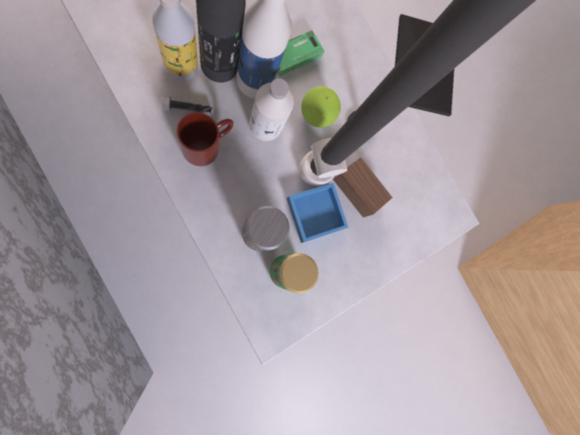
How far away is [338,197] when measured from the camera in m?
0.747

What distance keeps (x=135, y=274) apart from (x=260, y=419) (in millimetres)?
665

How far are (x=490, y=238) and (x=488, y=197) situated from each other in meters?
0.179

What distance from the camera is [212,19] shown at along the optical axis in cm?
54.0

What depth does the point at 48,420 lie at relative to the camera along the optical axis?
57.4cm

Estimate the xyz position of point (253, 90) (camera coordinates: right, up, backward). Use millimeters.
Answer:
(-72, 250, -702)

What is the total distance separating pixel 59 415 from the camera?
1.989 ft

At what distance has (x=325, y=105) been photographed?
687mm

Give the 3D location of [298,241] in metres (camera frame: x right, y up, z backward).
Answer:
(0.017, -0.049, -0.718)

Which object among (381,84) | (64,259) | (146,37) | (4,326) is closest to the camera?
(381,84)

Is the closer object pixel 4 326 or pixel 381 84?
pixel 381 84

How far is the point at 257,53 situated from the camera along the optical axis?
0.581 m

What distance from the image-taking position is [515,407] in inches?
57.12

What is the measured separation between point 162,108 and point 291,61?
0.908ft

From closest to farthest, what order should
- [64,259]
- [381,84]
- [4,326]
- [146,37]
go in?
[381,84]
[4,326]
[146,37]
[64,259]

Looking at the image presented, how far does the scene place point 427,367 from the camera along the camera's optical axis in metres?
1.394

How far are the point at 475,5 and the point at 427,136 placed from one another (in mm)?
592

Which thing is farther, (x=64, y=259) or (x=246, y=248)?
(x=64, y=259)

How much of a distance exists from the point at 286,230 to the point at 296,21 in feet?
1.582

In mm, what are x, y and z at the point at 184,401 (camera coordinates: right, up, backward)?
(-355, -619, -1202)

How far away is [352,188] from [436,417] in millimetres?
1158

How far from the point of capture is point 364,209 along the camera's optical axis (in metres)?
0.721

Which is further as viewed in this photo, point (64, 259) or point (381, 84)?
point (64, 259)
